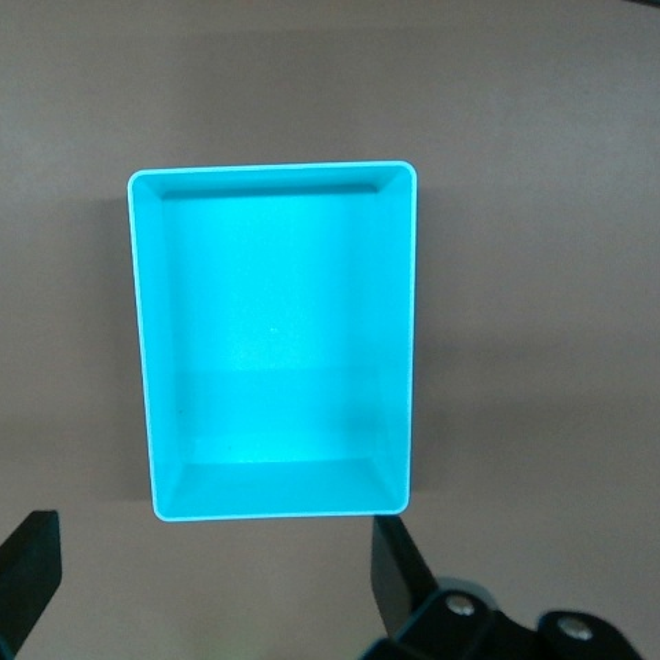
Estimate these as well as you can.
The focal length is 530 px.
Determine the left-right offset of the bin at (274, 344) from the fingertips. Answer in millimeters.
34 right
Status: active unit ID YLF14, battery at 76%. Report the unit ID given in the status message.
The unit ID is YLF14.
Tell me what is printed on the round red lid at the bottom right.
There's no red lid there, just black gripper parts.
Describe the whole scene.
An empty, bright blue rectangular container with rounded corners sits on a plain grayish-brown surface. Black gripper parts reach in from the bottom left and bottom right, and the one on the right has visible metal screws.
